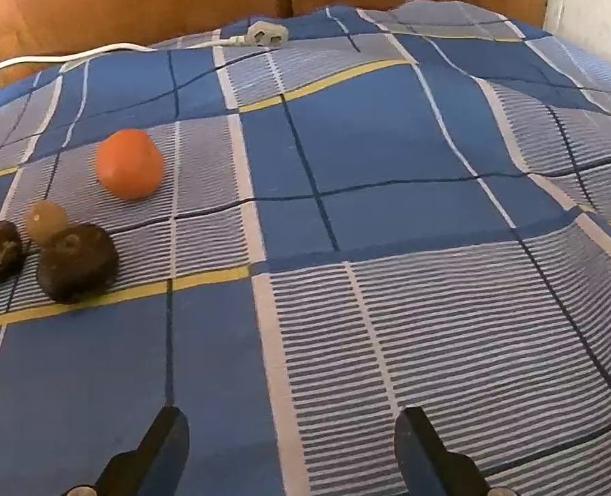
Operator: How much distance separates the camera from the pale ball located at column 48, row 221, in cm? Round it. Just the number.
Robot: 20
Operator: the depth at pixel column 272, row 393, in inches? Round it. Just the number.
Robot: 6
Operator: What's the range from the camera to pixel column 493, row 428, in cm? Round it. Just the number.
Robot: 13
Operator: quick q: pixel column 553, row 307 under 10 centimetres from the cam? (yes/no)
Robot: no
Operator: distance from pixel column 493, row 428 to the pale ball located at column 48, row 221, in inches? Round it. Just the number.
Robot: 9
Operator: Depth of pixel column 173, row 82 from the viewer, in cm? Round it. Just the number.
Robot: 31
